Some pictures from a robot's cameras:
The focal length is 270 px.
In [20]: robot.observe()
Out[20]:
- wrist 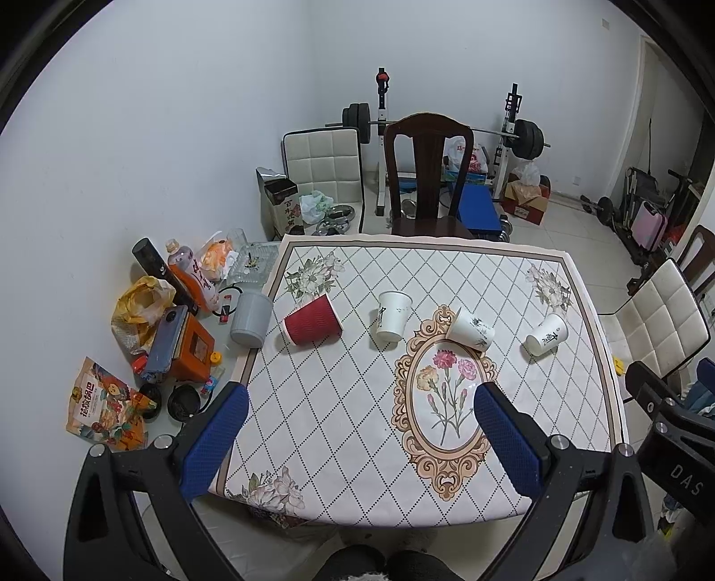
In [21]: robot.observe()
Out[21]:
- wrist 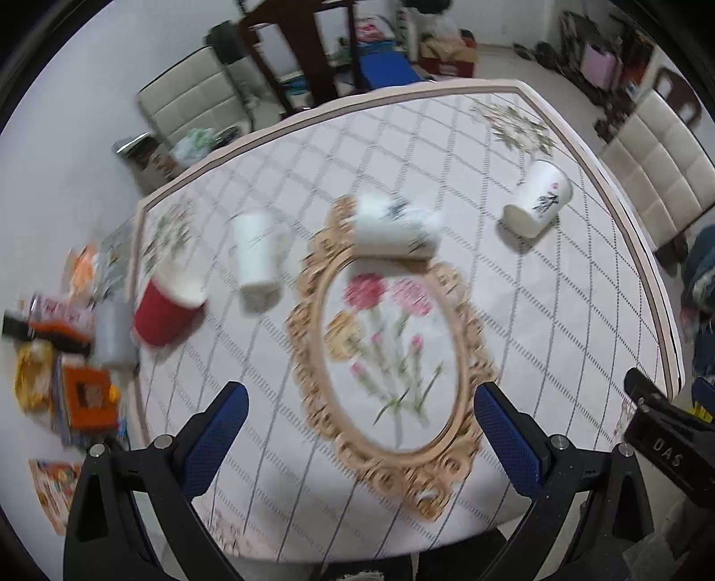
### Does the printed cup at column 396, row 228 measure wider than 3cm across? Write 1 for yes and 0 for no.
1

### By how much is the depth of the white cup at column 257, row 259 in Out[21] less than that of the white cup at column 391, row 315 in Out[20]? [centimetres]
25.3cm

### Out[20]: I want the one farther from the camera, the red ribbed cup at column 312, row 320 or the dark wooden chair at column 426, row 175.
the dark wooden chair

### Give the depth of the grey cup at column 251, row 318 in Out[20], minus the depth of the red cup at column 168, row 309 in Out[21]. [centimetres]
25.9cm

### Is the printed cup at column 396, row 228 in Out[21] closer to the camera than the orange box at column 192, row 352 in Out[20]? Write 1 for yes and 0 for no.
1

